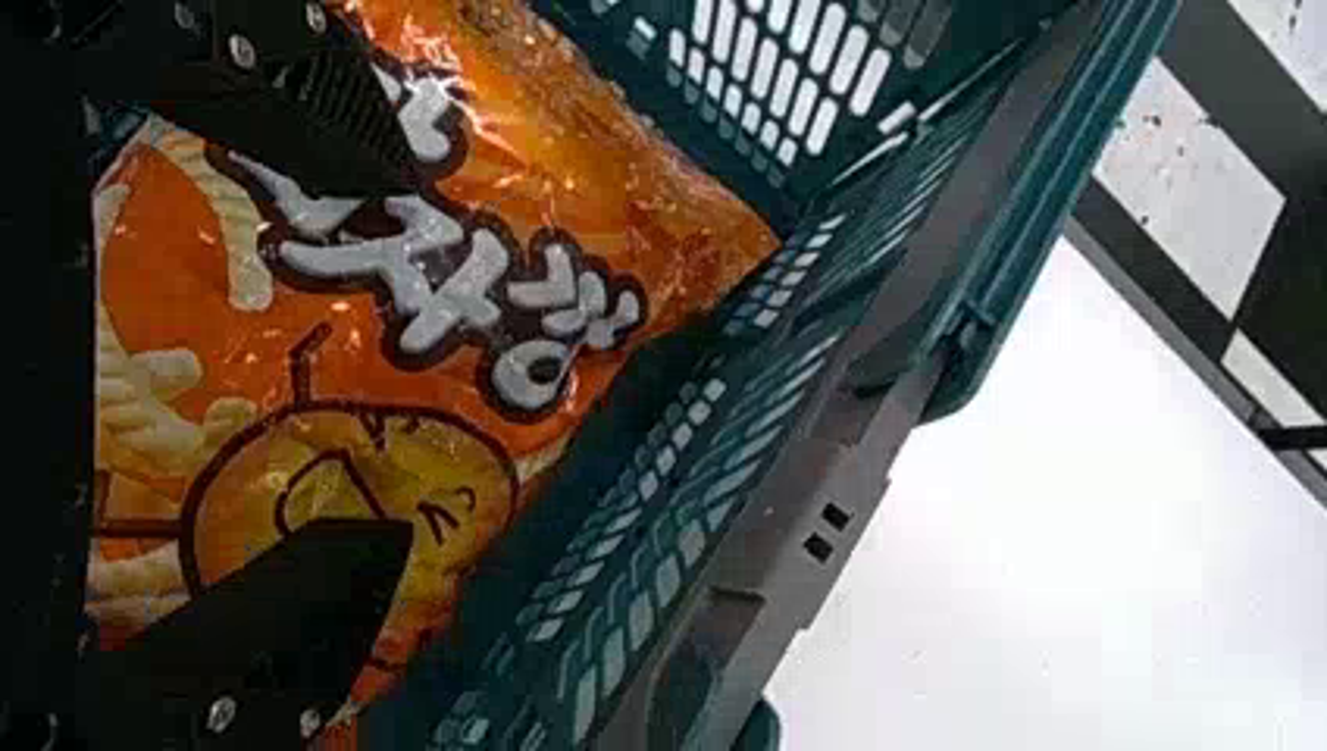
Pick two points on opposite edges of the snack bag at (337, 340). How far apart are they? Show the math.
Actual span ≈ 13.6 cm
Endpoints: (123, 155), (525, 503)
Apparent span = √((525 - 123)² + (503 - 155)²) = 532 px
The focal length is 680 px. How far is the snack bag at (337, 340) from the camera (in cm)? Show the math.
Distance from the camera = focal length · actual span / apparent span = 680 · 13.6 / 532 = 17.4 cm
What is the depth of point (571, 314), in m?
0.199
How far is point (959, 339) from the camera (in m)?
0.110
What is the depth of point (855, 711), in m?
0.265
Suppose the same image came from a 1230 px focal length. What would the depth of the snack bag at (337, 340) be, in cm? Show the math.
Distance from the camera = focal length · actual span / apparent span = 1230 · 13.6 / 532 = 31.4 cm
